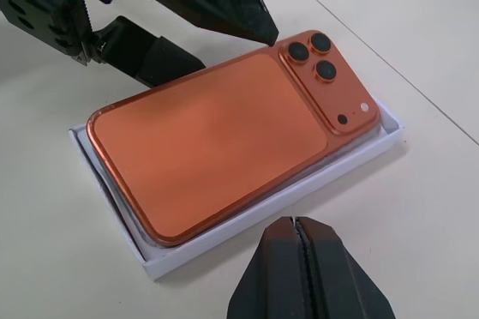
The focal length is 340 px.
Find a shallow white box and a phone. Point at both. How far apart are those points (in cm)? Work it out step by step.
Shallow white box: pixel (159, 261), depth: about 15.5 cm
Phone: pixel (192, 149), depth: about 16.8 cm
Offset in the image plane: about 5.5 cm
Depth offset = 16.8 - 15.5 = 1.3 cm
Straight-line distance = sqrt(offset in the image plane^2 + depth offset^2) = sqrt(5.5^2 + 1.3^2) = 5.7 cm
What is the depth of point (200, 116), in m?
0.174
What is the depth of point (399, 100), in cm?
25.7
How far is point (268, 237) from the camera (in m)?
0.079
